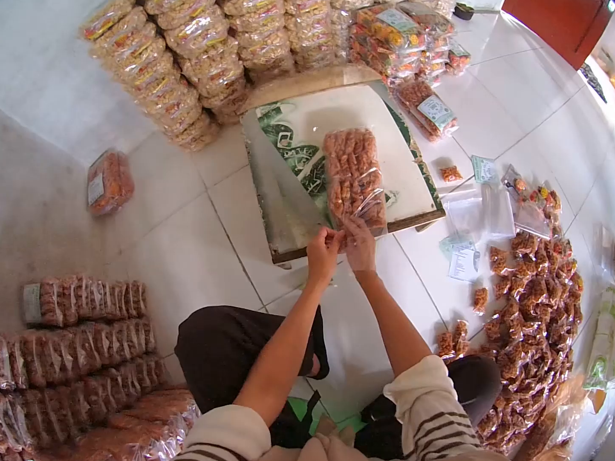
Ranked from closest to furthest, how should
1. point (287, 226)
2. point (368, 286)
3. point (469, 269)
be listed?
point (368, 286) → point (287, 226) → point (469, 269)

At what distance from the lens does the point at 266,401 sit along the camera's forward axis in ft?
0.936

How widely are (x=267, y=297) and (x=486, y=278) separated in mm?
640

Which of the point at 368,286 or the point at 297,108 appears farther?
the point at 297,108

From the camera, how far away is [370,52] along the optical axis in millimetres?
659

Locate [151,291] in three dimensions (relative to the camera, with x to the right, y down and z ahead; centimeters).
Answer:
(-48.9, 19.1, 70.1)

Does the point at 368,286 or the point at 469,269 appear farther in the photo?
the point at 469,269

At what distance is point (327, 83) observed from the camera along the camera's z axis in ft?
1.921

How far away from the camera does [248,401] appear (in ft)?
0.902

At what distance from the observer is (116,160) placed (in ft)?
2.506

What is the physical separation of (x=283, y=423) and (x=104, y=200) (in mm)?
894

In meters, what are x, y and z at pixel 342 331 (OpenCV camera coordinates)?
(0.093, 0.259, 0.636)

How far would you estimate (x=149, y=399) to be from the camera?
0.461 metres

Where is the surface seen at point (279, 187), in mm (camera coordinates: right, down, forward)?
(-59, -93, 561)

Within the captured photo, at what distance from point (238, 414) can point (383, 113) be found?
65.2 cm

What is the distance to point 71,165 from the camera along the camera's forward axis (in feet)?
2.141

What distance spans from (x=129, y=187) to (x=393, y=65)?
38.57 inches

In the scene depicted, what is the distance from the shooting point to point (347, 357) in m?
0.617

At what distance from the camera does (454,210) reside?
68.4 centimetres

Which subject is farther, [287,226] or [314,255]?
[287,226]

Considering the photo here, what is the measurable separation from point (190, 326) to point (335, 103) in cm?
56.9

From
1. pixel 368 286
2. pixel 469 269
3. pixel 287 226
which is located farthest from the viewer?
pixel 469 269

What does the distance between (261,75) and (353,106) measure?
12.99 inches
